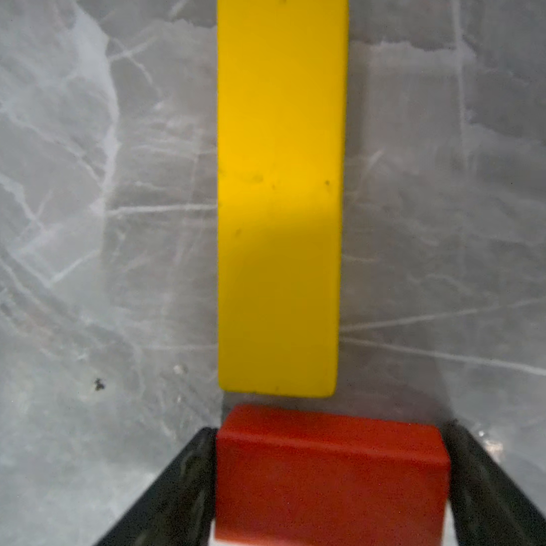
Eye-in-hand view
How far off are the gripper fingertips from the yellow bar located at column 279, row 186 (cm)? Answer in JSON.
=> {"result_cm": 6.9}
How far sideways must you move the gripper to be aligned with the red block located at column 331, row 481 (cm)? Answer in JSON. Count left as positive.
=> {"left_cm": -0.3}
